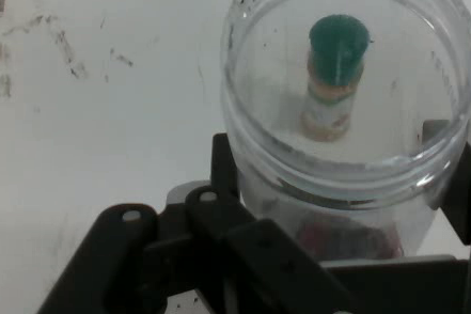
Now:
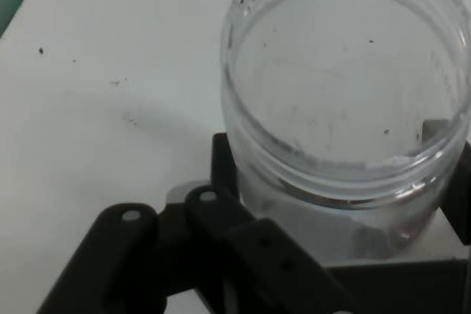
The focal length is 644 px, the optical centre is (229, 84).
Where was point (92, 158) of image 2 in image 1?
out of view
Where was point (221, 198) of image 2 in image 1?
on the gripper
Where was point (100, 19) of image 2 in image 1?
out of view
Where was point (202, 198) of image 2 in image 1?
on the gripper
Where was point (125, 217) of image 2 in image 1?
on the gripper
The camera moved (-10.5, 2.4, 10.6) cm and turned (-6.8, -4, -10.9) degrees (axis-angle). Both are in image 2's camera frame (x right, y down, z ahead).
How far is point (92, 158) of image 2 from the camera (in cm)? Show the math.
In image 1: out of view, so can't triangulate
Estimated depth ≈ 32.0 cm
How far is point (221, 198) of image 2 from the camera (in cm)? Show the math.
In image 1: it moves with the camera, so can't triangulate
Estimated depth ≈ 14.4 cm
